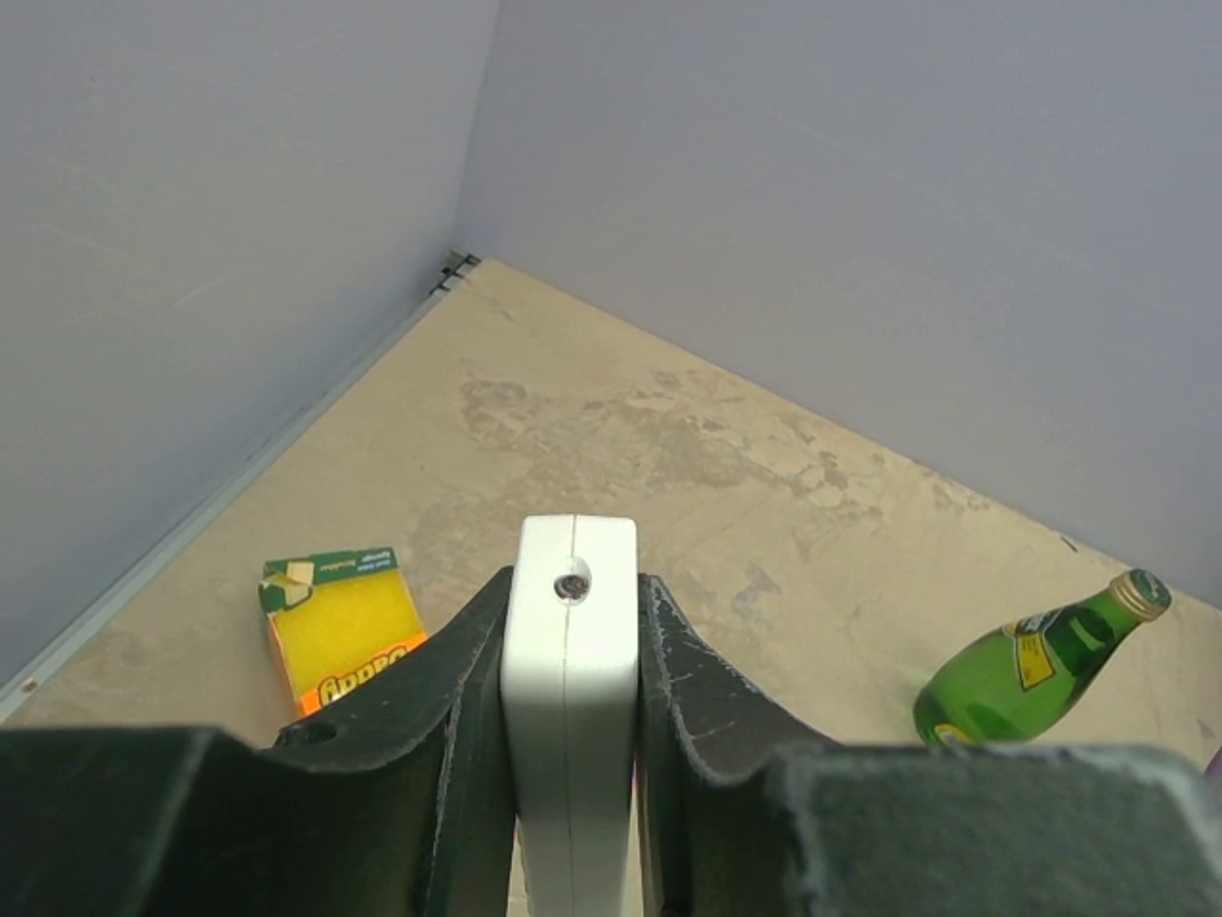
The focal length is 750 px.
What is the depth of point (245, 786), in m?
0.04
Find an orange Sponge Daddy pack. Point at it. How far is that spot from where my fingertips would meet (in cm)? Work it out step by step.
Where the fingertips would meet: pixel (581, 587), depth ≈ 14.8 cm
Orange Sponge Daddy pack: pixel (340, 612), depth ≈ 39.6 cm
Ahead = object depth − fingertip depth = 39.6 − 14.8 = 24.8 cm
Right of the fingertips ≈ -14.3 cm
Down from the fingertips ≈ 5.4 cm
Straight-line distance = √(ahead² + right² + down²) = √(24.8² + (-14.3)² + 5.4²) = 29.1 cm
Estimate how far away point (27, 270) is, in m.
0.31
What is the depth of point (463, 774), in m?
0.08
